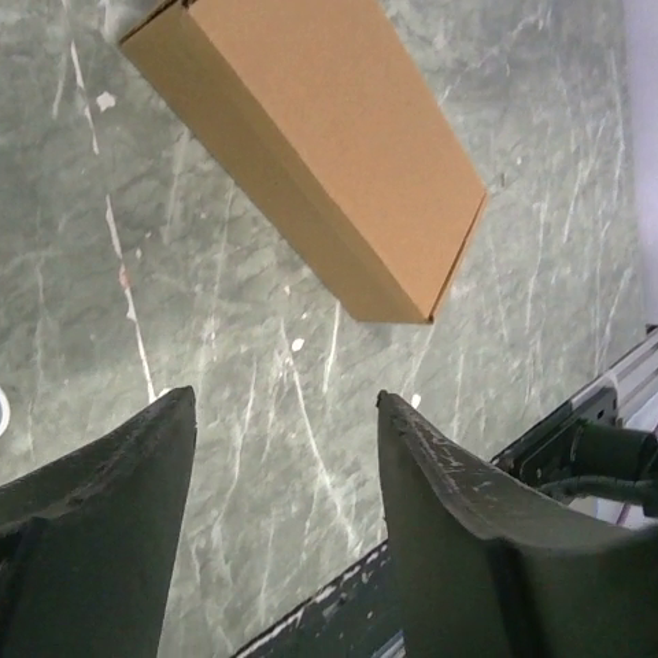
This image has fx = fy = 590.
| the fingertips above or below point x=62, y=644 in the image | above |
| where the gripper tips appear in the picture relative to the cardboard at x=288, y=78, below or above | below |
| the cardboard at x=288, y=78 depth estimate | 23 centimetres |
